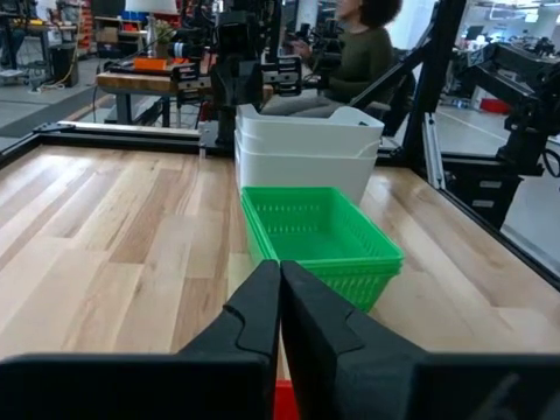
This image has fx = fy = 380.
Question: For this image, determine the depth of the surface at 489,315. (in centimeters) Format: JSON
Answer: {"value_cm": 39.1}

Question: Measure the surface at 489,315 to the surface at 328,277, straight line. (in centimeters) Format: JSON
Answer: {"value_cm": 19.0}

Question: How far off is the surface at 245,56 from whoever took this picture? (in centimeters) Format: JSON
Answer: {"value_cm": 57.3}

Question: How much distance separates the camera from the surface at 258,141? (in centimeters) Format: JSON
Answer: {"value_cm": 50.7}

